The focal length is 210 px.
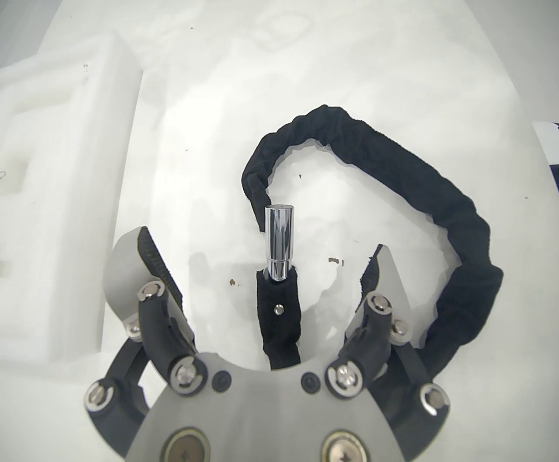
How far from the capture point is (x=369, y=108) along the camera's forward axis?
0.190 m

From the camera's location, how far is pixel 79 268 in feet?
0.503

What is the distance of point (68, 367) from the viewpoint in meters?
0.163

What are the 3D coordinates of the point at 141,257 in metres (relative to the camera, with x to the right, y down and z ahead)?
(-0.055, 0.010, 0.090)

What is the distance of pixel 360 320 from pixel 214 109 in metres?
0.223

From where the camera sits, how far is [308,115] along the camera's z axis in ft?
0.543

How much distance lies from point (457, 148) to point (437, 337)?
15.9 cm

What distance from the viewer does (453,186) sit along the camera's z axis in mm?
139

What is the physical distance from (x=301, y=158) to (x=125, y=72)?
20.6 cm

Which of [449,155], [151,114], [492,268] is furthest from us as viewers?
[151,114]

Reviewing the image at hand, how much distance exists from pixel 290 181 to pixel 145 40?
0.889ft

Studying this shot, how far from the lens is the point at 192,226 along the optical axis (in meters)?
0.181

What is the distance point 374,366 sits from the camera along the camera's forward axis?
0.067 meters

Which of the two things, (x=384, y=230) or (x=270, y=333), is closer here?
(x=270, y=333)

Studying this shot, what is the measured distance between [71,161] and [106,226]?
0.058 m

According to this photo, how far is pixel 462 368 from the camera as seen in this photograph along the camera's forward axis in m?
0.135

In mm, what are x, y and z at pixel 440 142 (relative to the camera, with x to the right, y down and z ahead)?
(152, -81, 175)

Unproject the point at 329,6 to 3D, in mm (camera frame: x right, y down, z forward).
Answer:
(72, -267, 226)

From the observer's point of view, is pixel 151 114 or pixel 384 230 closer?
pixel 384 230

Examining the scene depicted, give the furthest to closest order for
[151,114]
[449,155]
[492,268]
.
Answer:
[151,114] > [449,155] > [492,268]

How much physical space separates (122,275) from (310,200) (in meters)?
0.140

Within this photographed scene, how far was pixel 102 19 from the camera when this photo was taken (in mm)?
265
